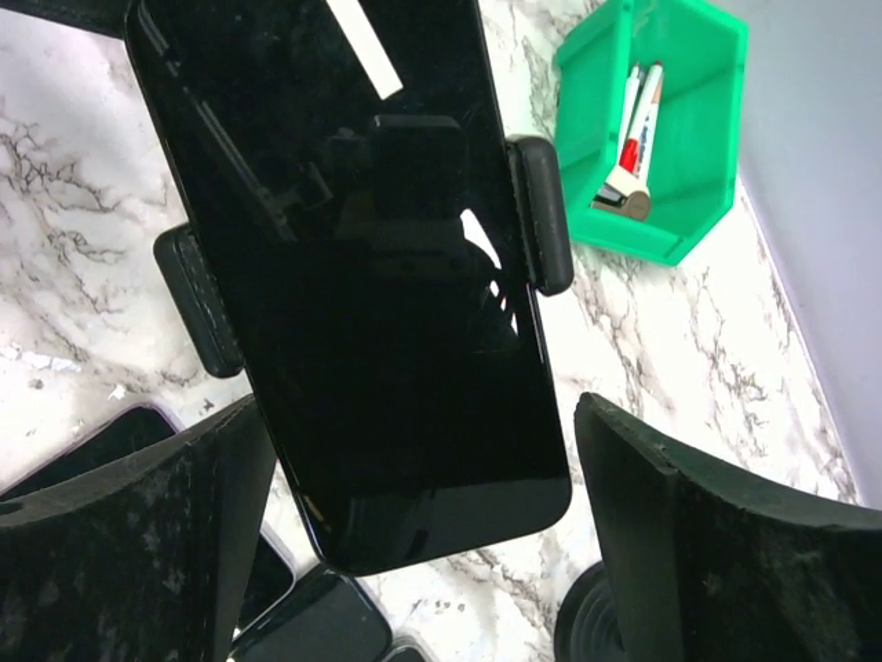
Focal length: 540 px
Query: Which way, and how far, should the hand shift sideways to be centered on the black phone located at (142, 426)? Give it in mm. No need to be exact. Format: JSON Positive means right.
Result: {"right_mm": -158}
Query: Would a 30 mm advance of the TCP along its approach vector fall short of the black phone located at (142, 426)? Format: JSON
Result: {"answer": true}
